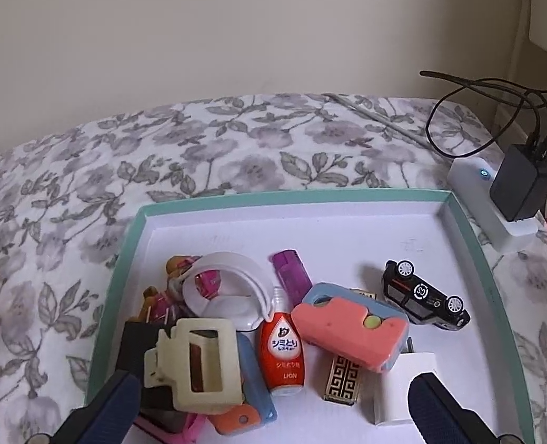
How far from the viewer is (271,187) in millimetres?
332

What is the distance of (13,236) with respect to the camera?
0.332 metres

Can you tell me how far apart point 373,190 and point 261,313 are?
0.152 m

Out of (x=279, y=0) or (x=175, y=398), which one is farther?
(x=279, y=0)

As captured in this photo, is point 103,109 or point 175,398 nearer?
point 175,398

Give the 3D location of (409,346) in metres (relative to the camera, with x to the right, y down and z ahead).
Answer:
(0.093, 0.081, 0.193)

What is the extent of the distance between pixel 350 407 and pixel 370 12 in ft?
1.701

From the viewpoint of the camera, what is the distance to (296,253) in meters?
0.257

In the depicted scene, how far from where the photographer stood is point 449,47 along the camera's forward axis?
0.431 meters

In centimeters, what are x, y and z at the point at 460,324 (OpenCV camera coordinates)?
(12.8, 6.4, 18.5)

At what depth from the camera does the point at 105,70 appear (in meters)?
0.476

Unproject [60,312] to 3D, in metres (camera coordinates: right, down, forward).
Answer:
(-0.200, 0.076, 0.247)

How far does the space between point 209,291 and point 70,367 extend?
14.1 cm

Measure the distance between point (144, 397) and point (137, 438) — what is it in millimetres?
56

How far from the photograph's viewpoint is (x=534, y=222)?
247mm

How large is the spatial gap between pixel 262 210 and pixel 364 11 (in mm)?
376

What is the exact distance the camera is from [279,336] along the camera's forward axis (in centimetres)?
19.6

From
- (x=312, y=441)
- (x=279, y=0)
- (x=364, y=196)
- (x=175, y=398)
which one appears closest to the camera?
(x=175, y=398)

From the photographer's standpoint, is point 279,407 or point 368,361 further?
point 279,407

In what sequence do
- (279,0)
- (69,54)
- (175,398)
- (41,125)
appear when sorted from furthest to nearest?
(41,125)
(69,54)
(279,0)
(175,398)

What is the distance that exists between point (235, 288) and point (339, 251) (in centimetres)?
9.5

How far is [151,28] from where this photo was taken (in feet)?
1.427

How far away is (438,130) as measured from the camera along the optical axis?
40.7cm
